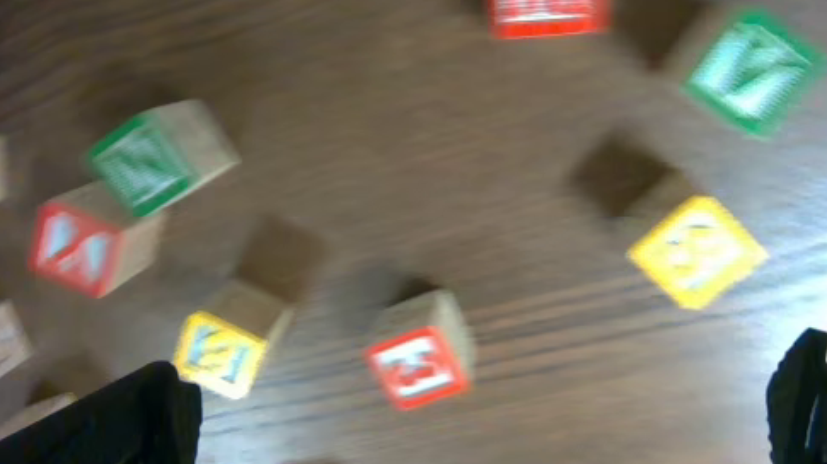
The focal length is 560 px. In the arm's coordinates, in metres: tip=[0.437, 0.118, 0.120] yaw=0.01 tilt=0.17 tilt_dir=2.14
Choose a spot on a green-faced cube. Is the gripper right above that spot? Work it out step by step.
Green-faced cube: pixel (746, 67)
Spot straight below the gripper: (487, 195)
Error right in the image ≈ 0.078 m
Error up in the image ≈ 0.051 m
Image right, in the arm's axes = (cos(yaw), sin(yaw)) = (cos(0.01), sin(0.01)) = (1.000, 0.010)
Image up, in the arm's axes = (-sin(yaw), cos(yaw)) = (-0.010, 1.000)
Move = error right * image right + error up * image up = 0.078 * (1.000, 0.010) + 0.051 * (-0.010, 1.000) = (0.077, 0.052) m
Target = tip + move = (0.437, 0.118) + (0.077, 0.052) = (0.514, 0.170) m
Distance to move = sqrt(0.077^2 + 0.052^2) = 0.093 m
Lined up (within 0.02 m)? 0.093 >= 0.02, so no
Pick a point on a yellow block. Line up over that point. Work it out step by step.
Yellow block: pixel (696, 255)
Spot straight below the gripper: (487, 195)
Error right in the image ≈ 0.071 m
Error up in the image ≈ -0.010 m
Image right, in the arm's axes = (cos(yaw), sin(yaw)) = (cos(0.01), sin(0.01)) = (1.000, 0.010)
Image up, in the arm's axes = (-sin(yaw), cos(yaw)) = (-0.010, 1.000)
Move = error right * image right + error up * image up = 0.071 * (1.000, 0.010) + (-0.010) * (-0.010, 1.000) = (0.071, -0.009) m
Target = tip + move = (0.437, 0.118) + (0.071, -0.009) = (0.508, 0.109) m
Distance to move = sqrt(0.071^2 + (-0.009)^2) = 0.072 m
Lined up before moving (within 0.02 m)? 0.072 >= 0.02, so no
